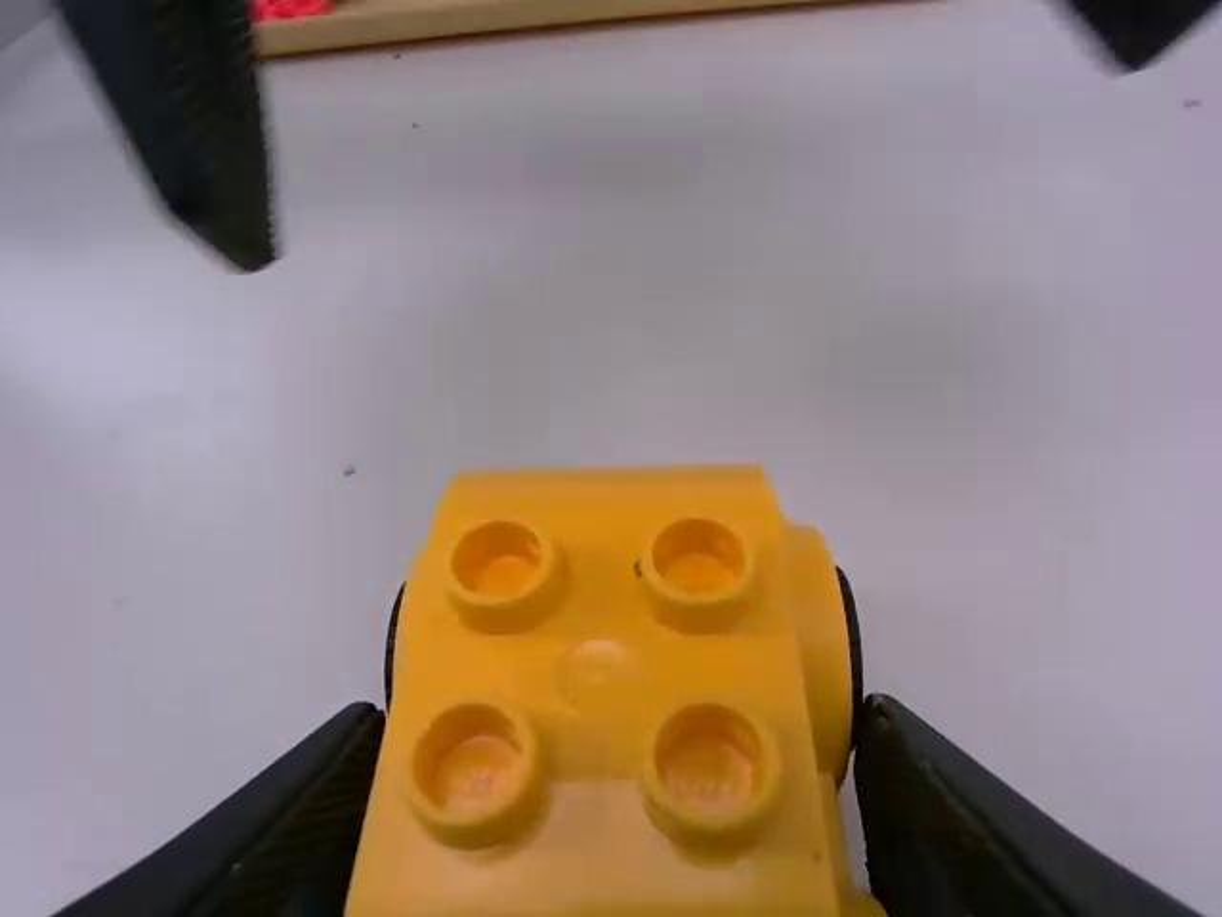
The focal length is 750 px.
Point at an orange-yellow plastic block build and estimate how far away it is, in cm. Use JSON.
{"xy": [617, 740], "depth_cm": 6.6}
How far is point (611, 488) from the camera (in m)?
0.090
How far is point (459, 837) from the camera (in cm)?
6.1
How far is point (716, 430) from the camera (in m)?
0.163
